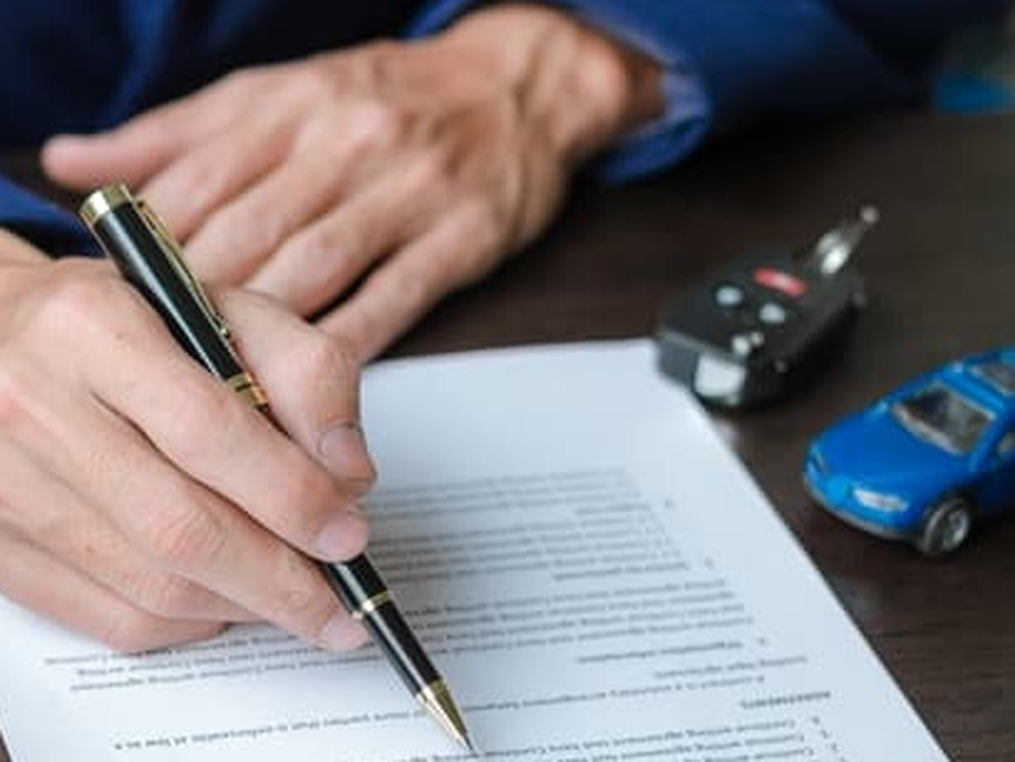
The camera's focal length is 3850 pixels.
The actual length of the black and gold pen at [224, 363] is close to 14.9 centimeters.
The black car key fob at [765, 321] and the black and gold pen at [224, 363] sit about 18.2 centimeters from each other.
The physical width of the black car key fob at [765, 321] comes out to 3.5 centimeters.
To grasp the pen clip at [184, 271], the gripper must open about 0.4 centimeters.
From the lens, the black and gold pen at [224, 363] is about 85.7 centimeters away.
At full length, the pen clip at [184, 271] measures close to 4.2 centimeters.
